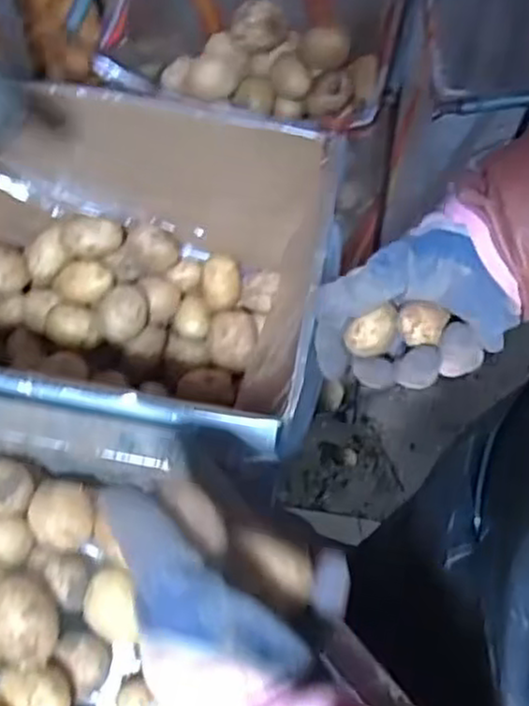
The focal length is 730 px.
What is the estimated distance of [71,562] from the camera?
46.6cm

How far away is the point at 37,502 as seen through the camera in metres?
0.48

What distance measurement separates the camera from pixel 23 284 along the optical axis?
763 millimetres

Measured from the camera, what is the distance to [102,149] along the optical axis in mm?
662

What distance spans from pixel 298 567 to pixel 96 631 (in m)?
0.18

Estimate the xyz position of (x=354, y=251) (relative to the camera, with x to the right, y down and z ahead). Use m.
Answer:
(0.123, -0.138, 1.036)

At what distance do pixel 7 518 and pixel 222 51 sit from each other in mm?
631

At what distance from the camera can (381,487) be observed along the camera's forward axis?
1285 mm

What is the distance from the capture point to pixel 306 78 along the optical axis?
0.90m

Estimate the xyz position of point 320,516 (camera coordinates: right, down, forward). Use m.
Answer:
(0.095, 0.286, 1.255)

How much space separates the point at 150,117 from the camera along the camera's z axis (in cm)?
61.5

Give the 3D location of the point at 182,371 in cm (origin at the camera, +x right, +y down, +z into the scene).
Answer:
(-8.3, 2.0, 72.4)

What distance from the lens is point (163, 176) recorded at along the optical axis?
68.2cm

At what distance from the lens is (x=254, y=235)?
2.403 feet
